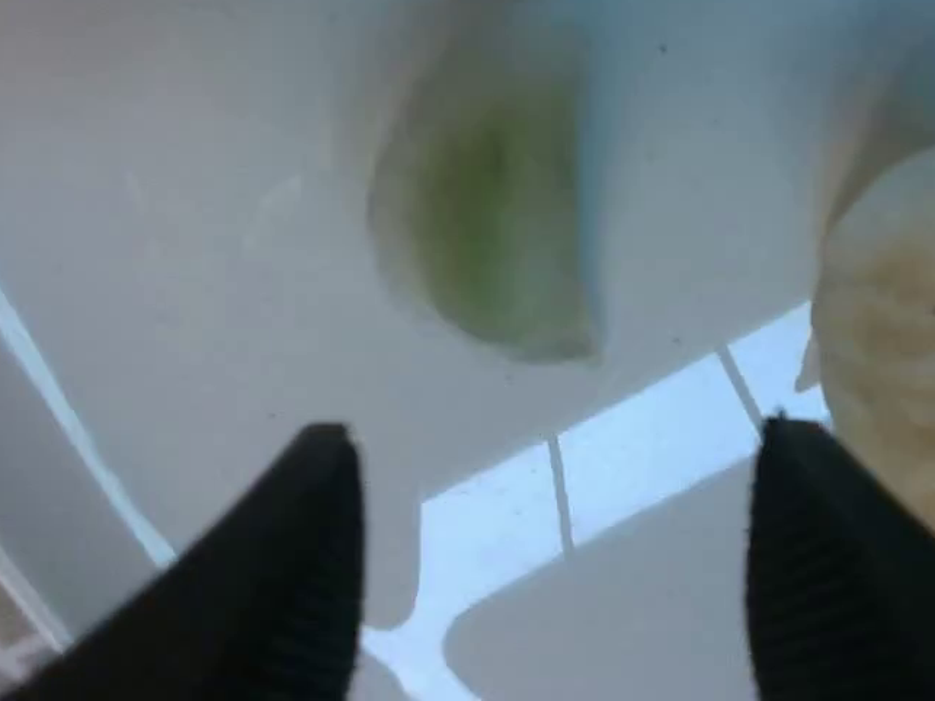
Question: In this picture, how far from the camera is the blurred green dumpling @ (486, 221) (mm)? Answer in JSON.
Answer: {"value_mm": 155}

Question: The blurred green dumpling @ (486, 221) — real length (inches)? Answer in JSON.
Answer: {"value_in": 1.4}

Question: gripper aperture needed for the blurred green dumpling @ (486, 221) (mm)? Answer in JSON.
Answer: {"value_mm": 25}

